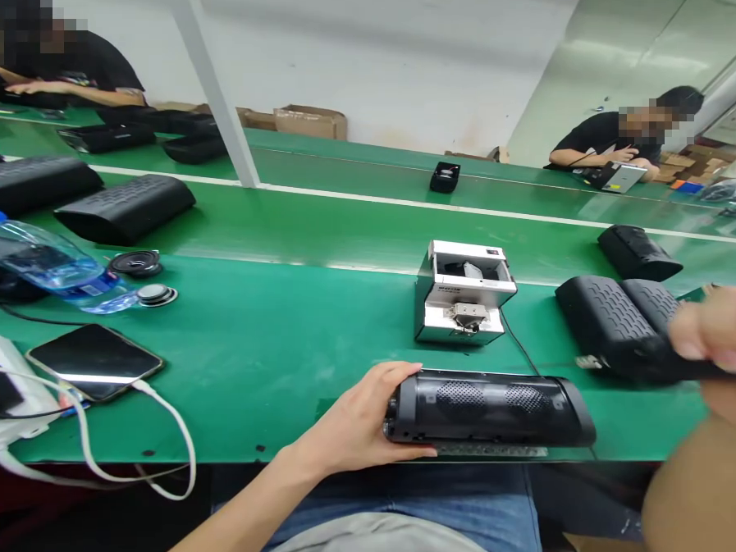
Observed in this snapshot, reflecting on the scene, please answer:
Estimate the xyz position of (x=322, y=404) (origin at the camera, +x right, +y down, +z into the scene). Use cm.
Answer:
(-5.8, 22.9, 36.0)

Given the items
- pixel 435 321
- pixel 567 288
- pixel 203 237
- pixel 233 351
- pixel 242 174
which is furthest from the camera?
pixel 242 174

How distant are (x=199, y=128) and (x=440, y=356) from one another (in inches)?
56.26

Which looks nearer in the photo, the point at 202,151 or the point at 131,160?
the point at 202,151

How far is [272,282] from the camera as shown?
0.526 meters

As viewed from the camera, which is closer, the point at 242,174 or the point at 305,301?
the point at 305,301

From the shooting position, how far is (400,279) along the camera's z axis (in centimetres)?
54.3

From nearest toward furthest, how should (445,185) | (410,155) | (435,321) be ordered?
(435,321), (445,185), (410,155)

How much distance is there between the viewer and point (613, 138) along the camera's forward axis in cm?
118.9

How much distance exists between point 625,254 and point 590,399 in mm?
536

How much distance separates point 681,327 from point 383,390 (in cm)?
26.3

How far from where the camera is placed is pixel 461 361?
402 mm

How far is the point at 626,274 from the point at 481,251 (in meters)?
0.512

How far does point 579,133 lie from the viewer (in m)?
1.303

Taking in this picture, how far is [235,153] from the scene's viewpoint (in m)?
0.763

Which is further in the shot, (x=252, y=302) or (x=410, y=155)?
(x=410, y=155)

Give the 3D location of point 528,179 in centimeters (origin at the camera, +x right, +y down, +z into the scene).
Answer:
(94.8, -75.2, 138.4)

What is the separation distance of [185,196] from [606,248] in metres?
1.170

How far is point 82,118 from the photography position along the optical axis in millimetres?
1442

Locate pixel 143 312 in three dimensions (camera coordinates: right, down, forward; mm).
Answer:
(-361, 79, 485)

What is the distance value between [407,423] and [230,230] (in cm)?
73.0

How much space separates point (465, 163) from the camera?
1.436 m

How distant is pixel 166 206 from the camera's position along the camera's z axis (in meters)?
0.668
